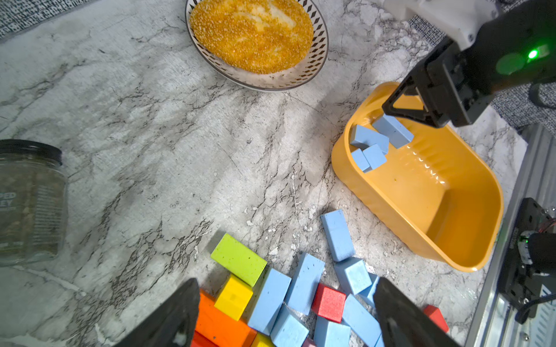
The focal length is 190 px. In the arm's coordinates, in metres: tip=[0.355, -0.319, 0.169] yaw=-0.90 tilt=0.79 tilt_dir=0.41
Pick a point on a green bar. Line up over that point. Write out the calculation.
Green bar: at (230, 254)
Spot straight below the gripper: (253, 258)
Error right in the picture ≈ -0.026 m
Error up in the picture ≈ 0.004 m
Picture right, in the arm's axes = (cos(yaw), sin(yaw)) = (cos(-0.90), sin(-0.90)) = (0.622, -0.783)
Picture up, in the arm's axes = (-sin(yaw), cos(yaw)) = (0.783, 0.622)
Move = error right × picture right + error up × picture up = -0.026 × (0.622, -0.783) + 0.004 × (0.783, 0.622) = (-0.013, 0.023) m
Target = tip + move = (0.355, -0.319) + (-0.013, 0.023) = (0.342, -0.296) m
Length of the move = √((-0.013)² + 0.023²) = 0.026 m
Lined up already (within 0.02 m)? 0.026 ≥ 0.02, so no
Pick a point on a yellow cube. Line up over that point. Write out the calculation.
Yellow cube: at (236, 293)
Spot straight below the gripper: (253, 258)
Error right in the picture ≈ -0.019 m
Error up in the picture ≈ -0.030 m
Picture right, in the arm's axes = (cos(yaw), sin(yaw)) = (cos(-0.90), sin(-0.90)) = (0.622, -0.783)
Picture up, in the arm's axes = (-sin(yaw), cos(yaw)) = (0.783, 0.622)
Move = error right × picture right + error up × picture up = -0.019 × (0.622, -0.783) + (-0.030) × (0.783, 0.622) = (-0.035, -0.004) m
Target = tip + move = (0.355, -0.319) + (-0.035, -0.004) = (0.320, -0.323) m
Length of the move = √((-0.035)² + (-0.004)²) = 0.035 m
Lined up already (within 0.02 m)? 0.035 ≥ 0.02, so no
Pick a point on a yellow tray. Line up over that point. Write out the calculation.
Yellow tray: at (433, 193)
Spot straight below the gripper: (253, 258)
Error right in the picture ≈ 0.293 m
Error up in the picture ≈ 0.086 m
Picture right, in the arm's axes = (cos(yaw), sin(yaw)) = (cos(-0.90), sin(-0.90)) = (0.622, -0.783)
Picture up, in the arm's axes = (-sin(yaw), cos(yaw)) = (0.783, 0.622)
Move = error right × picture right + error up × picture up = 0.293 × (0.622, -0.783) + 0.086 × (0.783, 0.622) = (0.250, -0.176) m
Target = tip + move = (0.355, -0.319) + (0.250, -0.176) = (0.605, -0.495) m
Length of the move = √(0.250² + (-0.176)²) = 0.306 m
Lined up already (within 0.02 m)? 0.306 ≥ 0.02, so no
